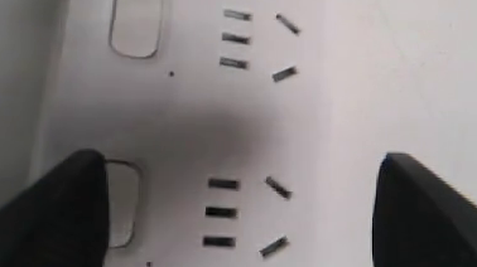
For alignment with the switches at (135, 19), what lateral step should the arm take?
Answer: Left 0.9 in
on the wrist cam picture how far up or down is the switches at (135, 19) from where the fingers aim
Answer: Up 1.2 in
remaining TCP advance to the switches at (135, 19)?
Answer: 1.4 in
